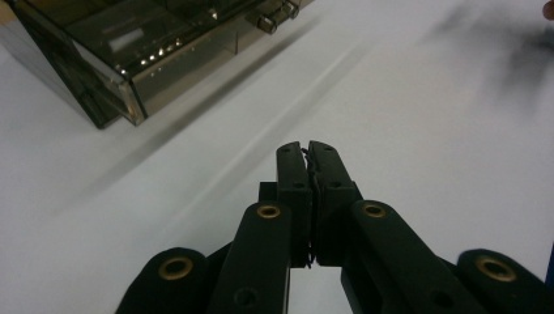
Input: Which lies at a shorter distance from the camera: the point at (231, 117) or the point at (295, 172)?
Output: the point at (295, 172)
Input: Which lies at a shorter distance from the camera: the point at (126, 80) or the point at (499, 136)?
Output: the point at (126, 80)
Input: Which lies at a shorter distance from the camera: the point at (45, 77) or the point at (510, 139)?
Output: the point at (45, 77)
Input: How far does the camera sit from the point at (254, 135)?
Output: 236 mm
Input: how far between the point at (231, 117) and the point at (126, 80)
Output: 120 mm
Input: Distance, the point at (254, 135) to the point at (499, 136)?
Output: 229 mm
